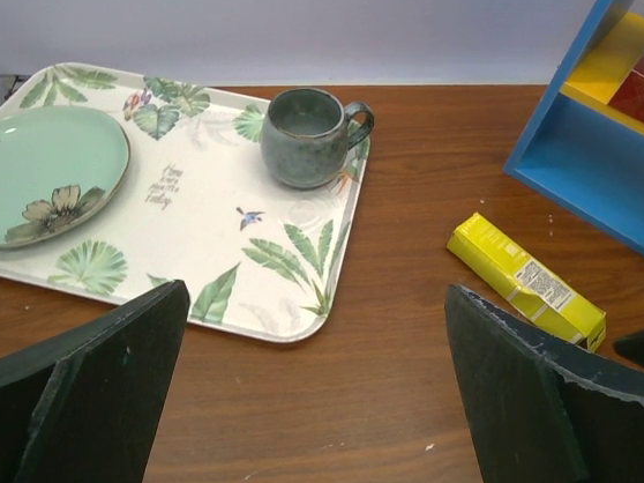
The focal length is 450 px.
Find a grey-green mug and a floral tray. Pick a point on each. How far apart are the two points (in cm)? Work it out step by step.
Grey-green mug: at (306, 139), depth ≈ 44.4 cm
Floral tray: at (194, 239), depth ≈ 46.6 cm
Gap in the image plane ≈ 15.5 cm
Depth gap = 46.6 - 44.4 = 2.2 cm
Distance = √(gap in the image plane² + depth gap²) = √(15.5² + 2.2²) = 15.7 cm
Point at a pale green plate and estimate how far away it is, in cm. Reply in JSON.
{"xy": [32, 170], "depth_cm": 49.1}
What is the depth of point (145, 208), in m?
0.48
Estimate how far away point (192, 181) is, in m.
0.51
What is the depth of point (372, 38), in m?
0.62
